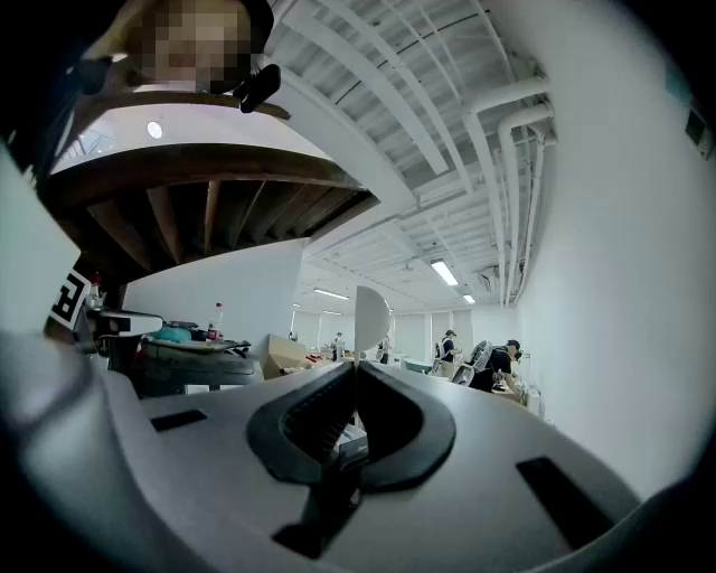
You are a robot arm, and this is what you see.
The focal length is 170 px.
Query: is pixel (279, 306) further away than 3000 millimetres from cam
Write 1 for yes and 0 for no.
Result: 0
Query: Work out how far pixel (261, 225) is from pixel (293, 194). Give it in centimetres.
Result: Roughly 59.2 centimetres.
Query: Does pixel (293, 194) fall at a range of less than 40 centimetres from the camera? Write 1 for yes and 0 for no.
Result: 0
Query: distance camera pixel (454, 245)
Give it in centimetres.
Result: Roughly 231.2 centimetres.
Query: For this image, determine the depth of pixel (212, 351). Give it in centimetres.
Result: Roughly 51.6 centimetres.
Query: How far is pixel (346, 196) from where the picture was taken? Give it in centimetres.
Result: Roughly 138.7 centimetres.
